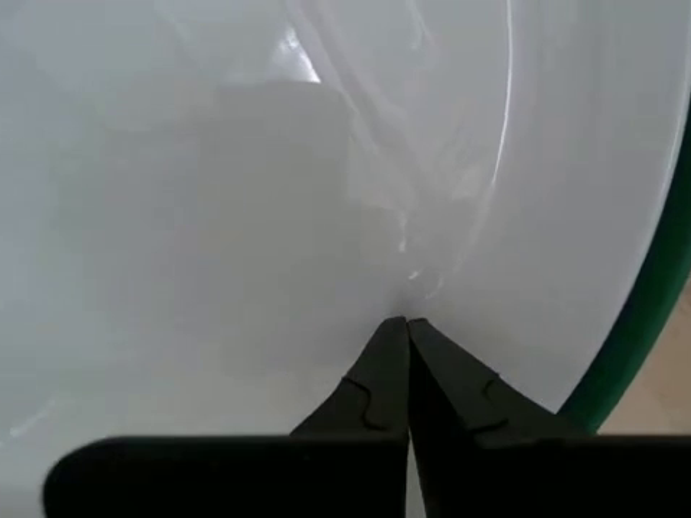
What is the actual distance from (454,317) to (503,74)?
0.07 meters

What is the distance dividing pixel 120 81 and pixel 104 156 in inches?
0.71

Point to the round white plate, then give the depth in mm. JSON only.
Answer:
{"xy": [184, 216], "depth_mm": 120}

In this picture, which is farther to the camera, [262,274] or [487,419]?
[262,274]

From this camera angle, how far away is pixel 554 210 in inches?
5.16

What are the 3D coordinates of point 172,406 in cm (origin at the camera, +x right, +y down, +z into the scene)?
(-4.7, 4.0, 12.7)

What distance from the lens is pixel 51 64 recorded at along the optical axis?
0.10 meters

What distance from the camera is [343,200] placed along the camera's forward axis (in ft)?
0.41

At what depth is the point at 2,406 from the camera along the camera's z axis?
12.3cm

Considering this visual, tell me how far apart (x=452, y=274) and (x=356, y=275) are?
2.8 centimetres

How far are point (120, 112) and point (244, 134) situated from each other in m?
0.03

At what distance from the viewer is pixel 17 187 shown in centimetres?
11.2

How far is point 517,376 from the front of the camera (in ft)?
0.44

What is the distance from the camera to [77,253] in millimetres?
118

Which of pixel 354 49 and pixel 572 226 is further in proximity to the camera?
pixel 572 226

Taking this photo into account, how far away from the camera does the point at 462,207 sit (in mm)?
129

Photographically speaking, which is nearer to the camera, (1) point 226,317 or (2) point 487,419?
(2) point 487,419

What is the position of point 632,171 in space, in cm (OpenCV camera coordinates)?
(8.3, -2.5, 13.0)
